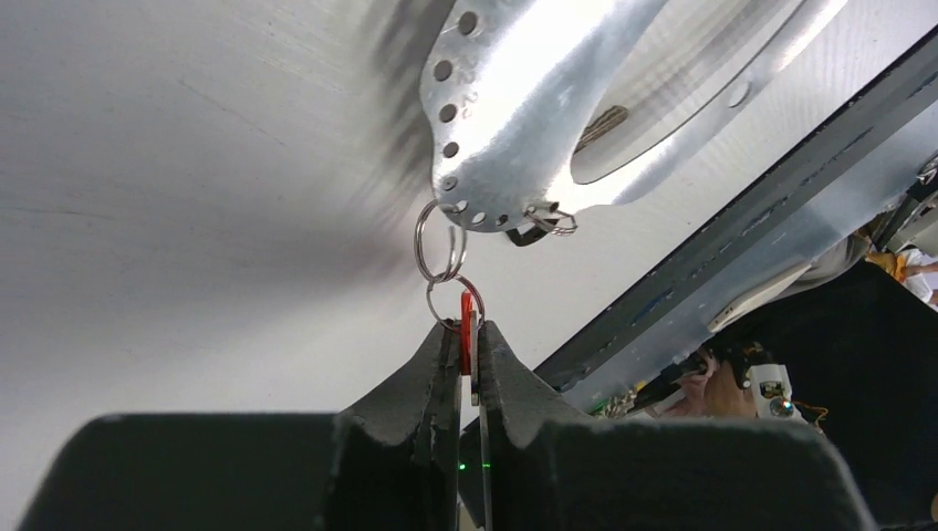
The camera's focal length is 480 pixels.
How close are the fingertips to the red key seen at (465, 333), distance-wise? The fingertips are 1.8 cm from the red key seen at (465, 333).
